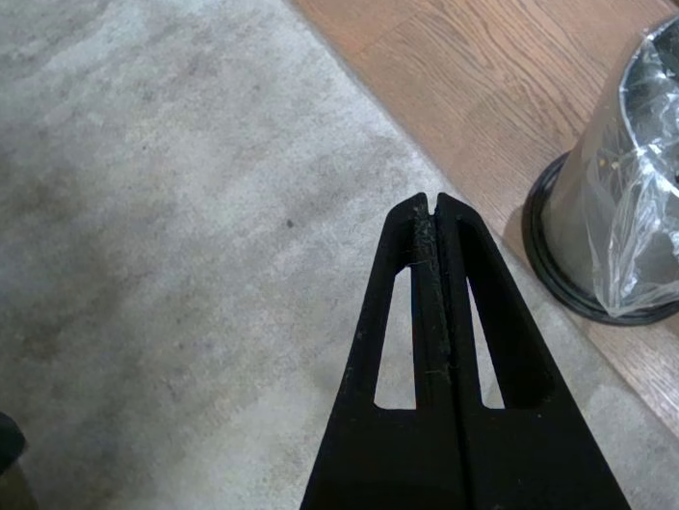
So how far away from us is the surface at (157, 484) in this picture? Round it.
70 cm
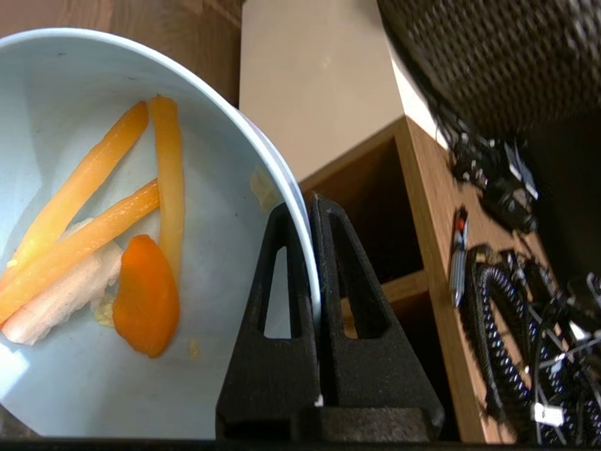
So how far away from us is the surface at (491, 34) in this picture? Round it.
43 cm
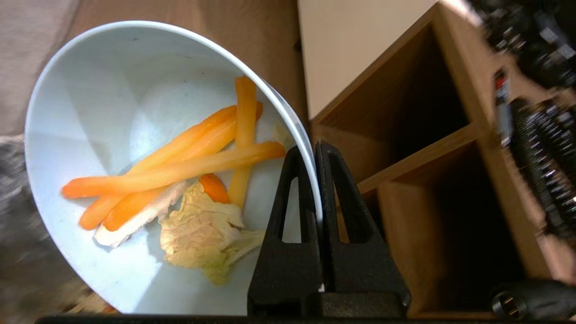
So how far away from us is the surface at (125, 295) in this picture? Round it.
12 cm
